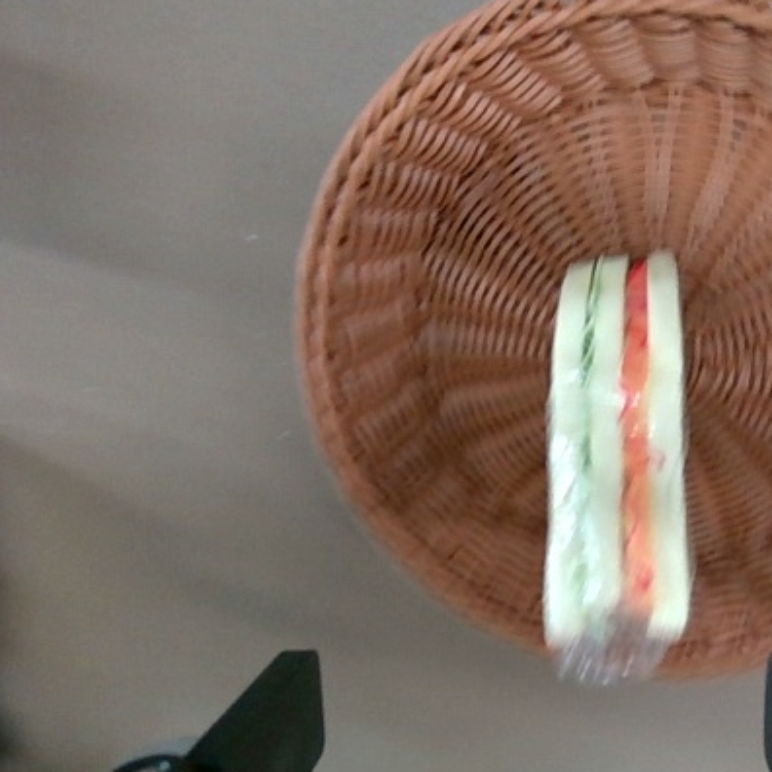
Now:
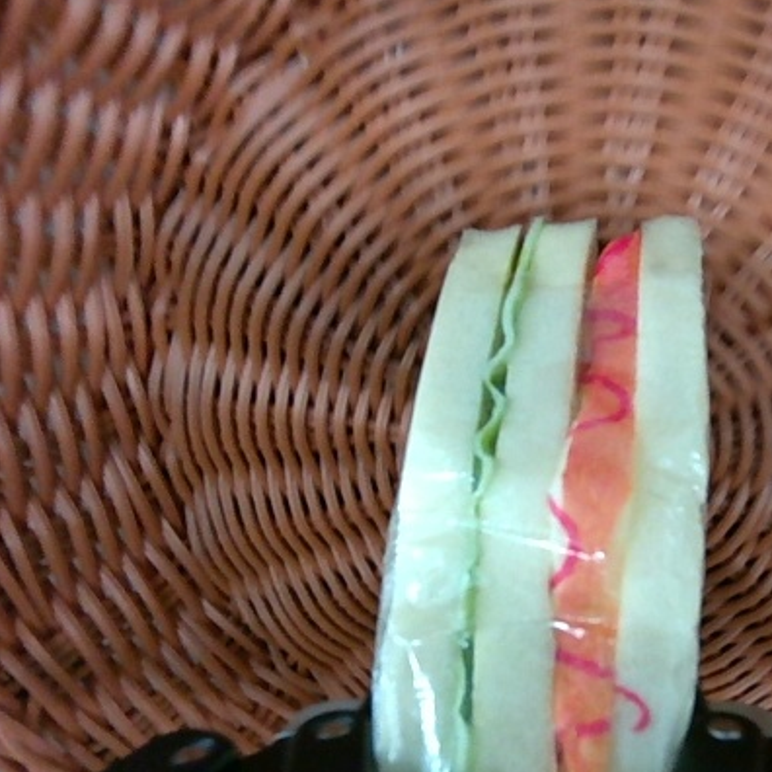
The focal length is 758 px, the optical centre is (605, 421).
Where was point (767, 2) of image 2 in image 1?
[722, 120]
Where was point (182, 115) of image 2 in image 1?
[434, 199]
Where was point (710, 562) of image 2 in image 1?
[716, 412]
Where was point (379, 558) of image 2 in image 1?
[537, 420]
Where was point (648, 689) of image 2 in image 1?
[674, 447]
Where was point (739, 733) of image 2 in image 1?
on the gripper
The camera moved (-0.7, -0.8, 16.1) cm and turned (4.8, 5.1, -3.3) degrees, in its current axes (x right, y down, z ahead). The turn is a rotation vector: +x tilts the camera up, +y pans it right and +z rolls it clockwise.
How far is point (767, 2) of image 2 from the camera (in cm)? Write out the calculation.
In image 1: (722, 120)
Lens distortion: small
Without the rotation = (722, 120) rotated by (-4.8, -5.1, 3.3) degrees = (666, 199)
Parallax in y = 199 − 2 = 197 px
Pixels from centre = 199 − 421 = -222 px
Depth = (focal length × move down − pixels from centre × move ahead) / parallax = (758 × (-0.8) − (-222) × 16.1) / 197 = (-606.4 − (-3574.2)) / 197 = 2967.8 / 197 = 15.1 cm
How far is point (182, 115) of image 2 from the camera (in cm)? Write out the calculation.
In image 1: (434, 199)
Lens distortion: small
Without the rotation = (434, 199) rotated by (-4.8, -5.1, 3.3) degrees = (377, 251)
Parallax in x = 377 − 182 = 195 px
Pixels from centre = 377 − 605 = -228 px
Depth = (focal length × move right − pixels from centre × move ahead) / parallax = (758 × (-0.7) − (-228) × 16.1) / 195 = (-530.6 − (-3670.8)) / 195 = 3140.2 / 195 = 16.1 cm
